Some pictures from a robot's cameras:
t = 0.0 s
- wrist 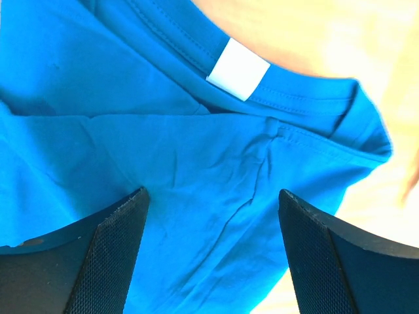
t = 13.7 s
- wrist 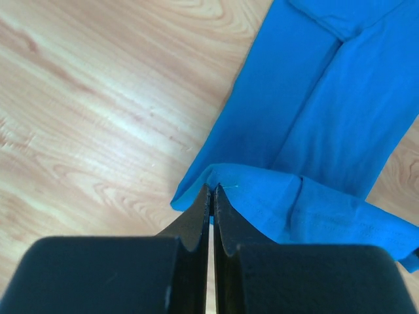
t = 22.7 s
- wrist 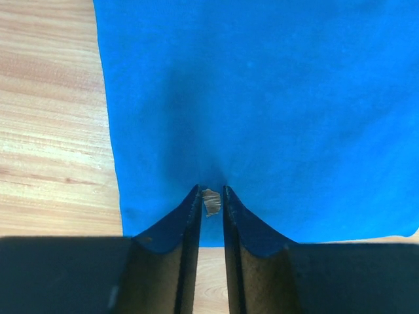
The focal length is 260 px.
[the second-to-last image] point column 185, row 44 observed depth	24.1 cm
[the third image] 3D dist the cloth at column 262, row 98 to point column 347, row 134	5.2 cm
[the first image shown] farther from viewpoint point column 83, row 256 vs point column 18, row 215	Point column 18, row 215
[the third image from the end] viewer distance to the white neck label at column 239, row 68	13.4 cm
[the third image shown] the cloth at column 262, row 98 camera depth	12.7 cm
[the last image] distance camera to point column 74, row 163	14.9 cm
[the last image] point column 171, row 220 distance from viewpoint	9.3 cm
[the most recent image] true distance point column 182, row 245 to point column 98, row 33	10.1 cm
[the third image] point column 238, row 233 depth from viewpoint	8.1 cm
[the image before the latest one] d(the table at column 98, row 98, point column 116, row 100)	1.7 cm
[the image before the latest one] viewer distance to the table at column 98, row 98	24.3 cm
